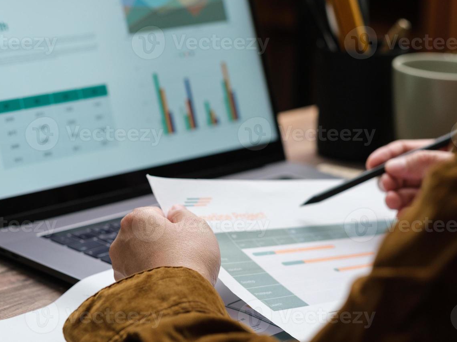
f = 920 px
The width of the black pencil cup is seven centimetres.
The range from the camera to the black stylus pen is seventy-four centimetres.
